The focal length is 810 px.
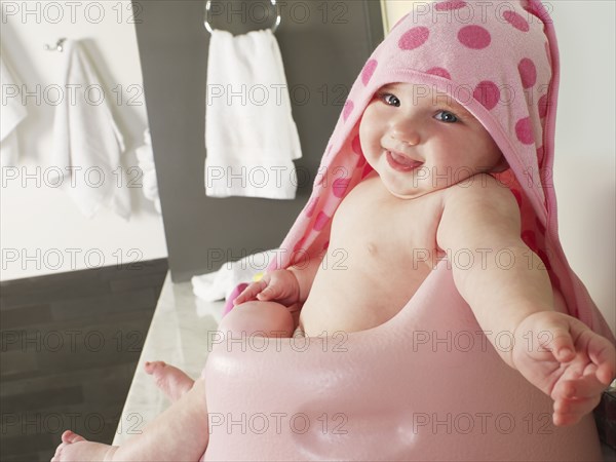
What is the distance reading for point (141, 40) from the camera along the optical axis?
7.30 ft

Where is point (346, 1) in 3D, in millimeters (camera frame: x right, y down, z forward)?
(105, -623, 2201)

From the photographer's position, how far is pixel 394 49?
3.38 ft

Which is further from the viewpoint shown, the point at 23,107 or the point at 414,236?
the point at 23,107

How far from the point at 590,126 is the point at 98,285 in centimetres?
212

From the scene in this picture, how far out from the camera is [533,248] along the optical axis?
1.06 m

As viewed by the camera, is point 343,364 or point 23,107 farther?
point 23,107

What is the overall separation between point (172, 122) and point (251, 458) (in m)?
1.48

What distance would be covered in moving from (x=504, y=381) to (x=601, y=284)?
1.25 ft

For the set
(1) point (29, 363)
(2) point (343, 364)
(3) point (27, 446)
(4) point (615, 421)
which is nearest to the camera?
(2) point (343, 364)

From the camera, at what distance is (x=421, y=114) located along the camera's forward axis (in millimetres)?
964

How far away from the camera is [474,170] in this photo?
38.8 inches

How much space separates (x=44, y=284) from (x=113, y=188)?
1.46ft

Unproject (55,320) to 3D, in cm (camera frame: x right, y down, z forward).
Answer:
(-77, 27, 248)

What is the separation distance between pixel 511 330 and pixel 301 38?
1656mm

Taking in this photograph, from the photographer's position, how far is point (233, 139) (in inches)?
87.7

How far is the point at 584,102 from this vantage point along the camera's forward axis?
119cm

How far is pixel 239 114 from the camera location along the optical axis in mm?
2201

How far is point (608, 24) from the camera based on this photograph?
109 centimetres

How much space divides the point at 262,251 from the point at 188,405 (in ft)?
4.37

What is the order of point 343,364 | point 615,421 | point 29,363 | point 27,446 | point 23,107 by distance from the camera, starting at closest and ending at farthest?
1. point 343,364
2. point 615,421
3. point 27,446
4. point 29,363
5. point 23,107

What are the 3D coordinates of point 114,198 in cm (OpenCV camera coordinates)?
(-75, -13, 315)

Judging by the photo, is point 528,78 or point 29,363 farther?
point 29,363
